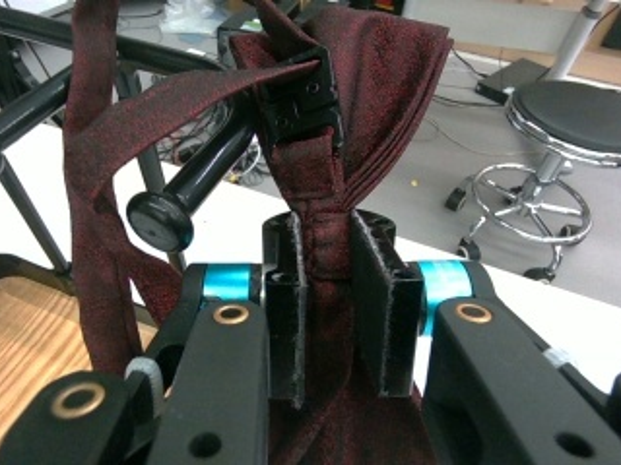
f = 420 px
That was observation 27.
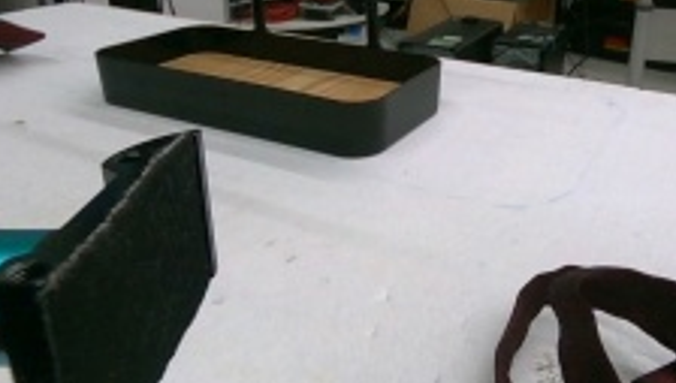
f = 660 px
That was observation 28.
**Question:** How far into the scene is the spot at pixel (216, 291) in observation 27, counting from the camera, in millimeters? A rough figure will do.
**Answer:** around 78 mm

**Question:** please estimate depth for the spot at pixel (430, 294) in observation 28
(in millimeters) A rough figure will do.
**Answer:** around 225 mm

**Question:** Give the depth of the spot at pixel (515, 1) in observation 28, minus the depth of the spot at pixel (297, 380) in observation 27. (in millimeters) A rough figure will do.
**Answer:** 2334 mm

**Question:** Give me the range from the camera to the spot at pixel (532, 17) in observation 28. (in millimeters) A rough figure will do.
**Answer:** around 2583 mm

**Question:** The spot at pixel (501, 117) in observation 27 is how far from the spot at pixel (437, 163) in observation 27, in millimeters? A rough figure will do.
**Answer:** around 506 mm

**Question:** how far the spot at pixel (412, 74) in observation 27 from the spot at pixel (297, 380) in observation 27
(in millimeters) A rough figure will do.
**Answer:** around 72 mm

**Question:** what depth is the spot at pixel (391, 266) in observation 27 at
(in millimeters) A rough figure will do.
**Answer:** around 81 mm

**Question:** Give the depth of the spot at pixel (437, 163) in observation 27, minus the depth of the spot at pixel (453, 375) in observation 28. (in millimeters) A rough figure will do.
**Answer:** 1359 mm

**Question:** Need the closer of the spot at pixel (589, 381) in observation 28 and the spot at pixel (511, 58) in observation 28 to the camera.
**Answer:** the spot at pixel (589, 381) in observation 28

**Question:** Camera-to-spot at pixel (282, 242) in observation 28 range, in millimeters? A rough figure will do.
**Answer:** around 261 mm

